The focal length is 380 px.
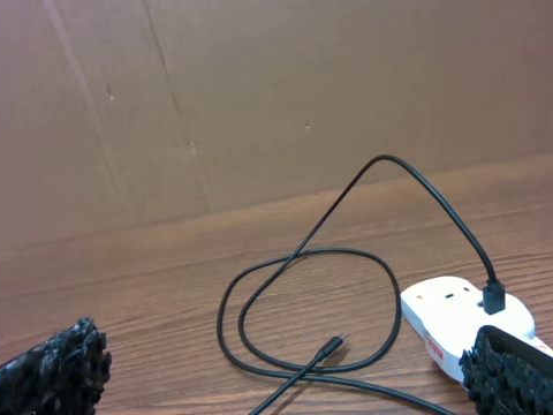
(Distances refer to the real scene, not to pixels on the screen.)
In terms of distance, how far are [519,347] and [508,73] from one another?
23.20 inches

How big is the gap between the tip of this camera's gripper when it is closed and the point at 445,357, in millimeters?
196

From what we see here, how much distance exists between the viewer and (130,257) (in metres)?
0.574

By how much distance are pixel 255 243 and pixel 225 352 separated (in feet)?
0.638

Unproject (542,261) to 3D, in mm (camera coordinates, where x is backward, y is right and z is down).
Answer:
(-360, 266, 54)

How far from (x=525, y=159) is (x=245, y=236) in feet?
1.477

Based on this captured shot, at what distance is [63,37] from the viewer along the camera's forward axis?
56.0cm

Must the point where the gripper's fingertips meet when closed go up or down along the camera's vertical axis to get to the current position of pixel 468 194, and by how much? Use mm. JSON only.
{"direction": "up", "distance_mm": 53}

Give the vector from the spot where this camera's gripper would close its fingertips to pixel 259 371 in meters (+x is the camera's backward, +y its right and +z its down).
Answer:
(-0.221, -0.018, 0.104)

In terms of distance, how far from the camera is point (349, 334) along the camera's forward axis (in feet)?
1.096

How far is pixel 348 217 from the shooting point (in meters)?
0.530

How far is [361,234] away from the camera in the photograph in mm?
481

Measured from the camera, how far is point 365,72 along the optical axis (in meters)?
0.547

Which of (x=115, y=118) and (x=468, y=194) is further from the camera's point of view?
(x=115, y=118)

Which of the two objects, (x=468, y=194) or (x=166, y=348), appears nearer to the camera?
(x=166, y=348)

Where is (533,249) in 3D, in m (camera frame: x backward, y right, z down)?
(-0.378, 0.271, 0.044)

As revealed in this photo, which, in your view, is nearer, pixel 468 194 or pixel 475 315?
pixel 475 315

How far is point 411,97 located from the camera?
55.8 cm

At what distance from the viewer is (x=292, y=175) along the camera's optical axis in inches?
24.56

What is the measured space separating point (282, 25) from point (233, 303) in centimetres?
38.6

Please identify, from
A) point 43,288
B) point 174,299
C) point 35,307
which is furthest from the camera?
point 43,288

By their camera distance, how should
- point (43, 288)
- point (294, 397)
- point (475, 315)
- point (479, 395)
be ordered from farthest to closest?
point (43, 288)
point (294, 397)
point (475, 315)
point (479, 395)

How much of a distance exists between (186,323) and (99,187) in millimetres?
365

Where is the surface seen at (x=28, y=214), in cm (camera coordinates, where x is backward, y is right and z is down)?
(-69.0, -44.7, 1.4)

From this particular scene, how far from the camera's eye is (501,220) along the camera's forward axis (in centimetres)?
43.6

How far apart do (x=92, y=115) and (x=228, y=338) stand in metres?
0.440

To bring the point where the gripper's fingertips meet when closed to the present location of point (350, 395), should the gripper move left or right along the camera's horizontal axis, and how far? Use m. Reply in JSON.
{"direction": "right", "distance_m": 0.052}
